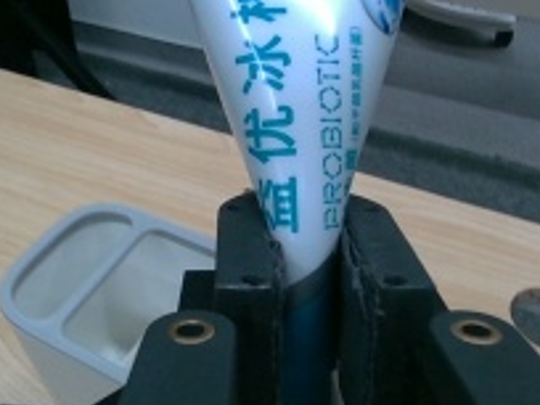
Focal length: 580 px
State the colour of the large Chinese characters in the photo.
The large Chinese characters are teal.
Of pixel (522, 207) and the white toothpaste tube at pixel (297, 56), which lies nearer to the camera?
The white toothpaste tube at pixel (297, 56).
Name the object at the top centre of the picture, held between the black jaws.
A tube with printed lettering
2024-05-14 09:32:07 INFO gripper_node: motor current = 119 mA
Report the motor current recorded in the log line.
The recorded motor current is 119 mA.
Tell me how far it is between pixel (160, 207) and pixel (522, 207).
106.9 centimeters.
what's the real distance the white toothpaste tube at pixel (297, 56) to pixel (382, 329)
3.8 centimeters.
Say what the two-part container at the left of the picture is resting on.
It is resting on a light wood-grain surface.
